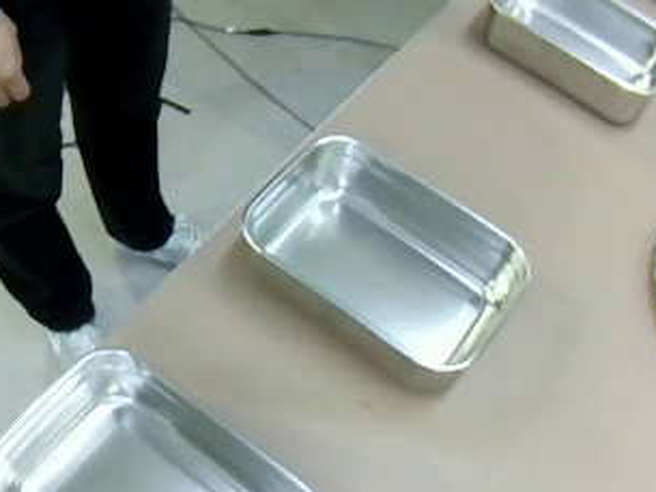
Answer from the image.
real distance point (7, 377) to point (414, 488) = 45.6 inches
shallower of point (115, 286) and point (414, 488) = point (414, 488)
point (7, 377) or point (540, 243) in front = point (540, 243)
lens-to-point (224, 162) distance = 69.9 inches
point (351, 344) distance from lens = 21.6 inches
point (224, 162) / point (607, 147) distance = 46.7 inches
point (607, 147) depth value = 27.7 inches
